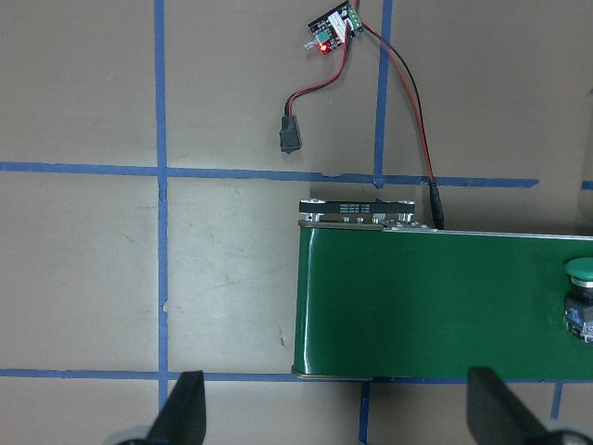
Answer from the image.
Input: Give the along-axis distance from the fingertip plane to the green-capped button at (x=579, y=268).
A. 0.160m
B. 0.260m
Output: B. 0.260m
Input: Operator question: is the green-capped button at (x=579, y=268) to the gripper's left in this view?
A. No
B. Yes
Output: A. No
